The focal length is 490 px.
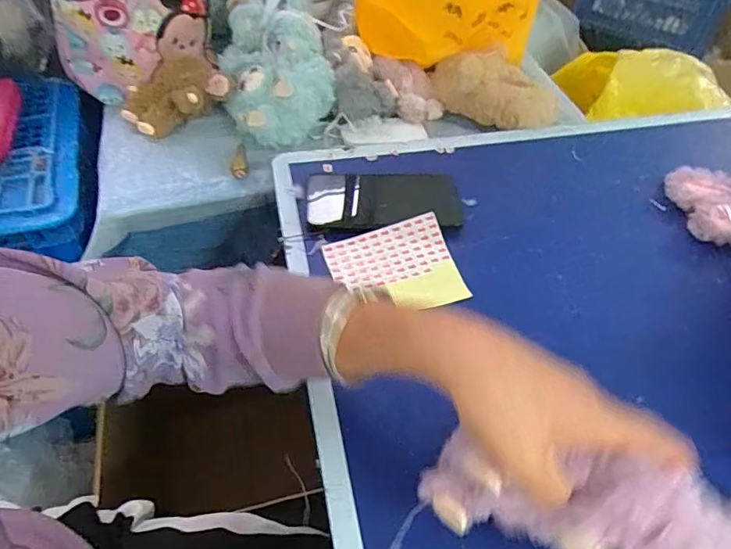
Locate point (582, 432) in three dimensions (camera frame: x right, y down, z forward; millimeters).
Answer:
(121, 88, 277)

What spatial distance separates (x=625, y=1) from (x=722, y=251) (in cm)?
103.4

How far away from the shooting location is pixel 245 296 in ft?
1.098

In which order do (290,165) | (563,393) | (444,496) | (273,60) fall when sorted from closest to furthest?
1. (563,393)
2. (444,496)
3. (290,165)
4. (273,60)

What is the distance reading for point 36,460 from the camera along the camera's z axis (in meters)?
0.694

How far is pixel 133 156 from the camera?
1.919 ft

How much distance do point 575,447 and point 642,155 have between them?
467 mm

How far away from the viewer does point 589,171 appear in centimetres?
59.1

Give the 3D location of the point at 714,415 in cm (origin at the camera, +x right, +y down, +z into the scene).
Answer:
(29.9, 12.0, 42.2)

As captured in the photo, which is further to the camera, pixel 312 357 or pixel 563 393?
pixel 312 357

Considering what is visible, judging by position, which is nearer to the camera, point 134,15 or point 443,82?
point 134,15

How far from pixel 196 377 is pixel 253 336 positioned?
0.179ft

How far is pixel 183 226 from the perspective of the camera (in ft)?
1.869

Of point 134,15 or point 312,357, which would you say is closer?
point 312,357

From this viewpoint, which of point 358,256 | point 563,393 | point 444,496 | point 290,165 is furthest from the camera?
point 290,165

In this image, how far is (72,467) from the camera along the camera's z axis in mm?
786

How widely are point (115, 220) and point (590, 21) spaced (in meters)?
1.290

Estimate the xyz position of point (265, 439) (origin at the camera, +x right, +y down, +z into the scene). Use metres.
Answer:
(-0.186, 0.309, 0.923)

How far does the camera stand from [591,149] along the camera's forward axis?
24.36 inches

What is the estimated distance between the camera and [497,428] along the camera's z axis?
0.277 metres

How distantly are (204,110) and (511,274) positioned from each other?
0.427 m

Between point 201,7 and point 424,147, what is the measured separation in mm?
327

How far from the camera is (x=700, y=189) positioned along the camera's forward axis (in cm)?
55.8
